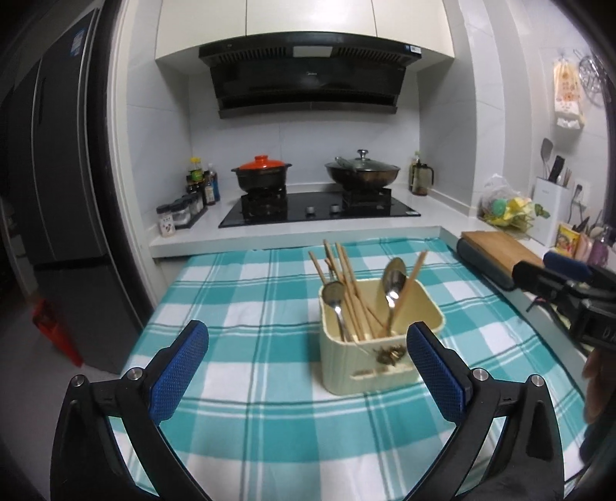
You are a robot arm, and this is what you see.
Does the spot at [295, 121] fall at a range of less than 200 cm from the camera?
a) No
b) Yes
b
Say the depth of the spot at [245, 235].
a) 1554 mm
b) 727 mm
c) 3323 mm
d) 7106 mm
b
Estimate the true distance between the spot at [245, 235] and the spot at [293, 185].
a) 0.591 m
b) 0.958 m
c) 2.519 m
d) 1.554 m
a
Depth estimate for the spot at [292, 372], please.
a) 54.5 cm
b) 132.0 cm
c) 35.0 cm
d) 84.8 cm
c
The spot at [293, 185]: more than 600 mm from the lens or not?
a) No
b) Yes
b
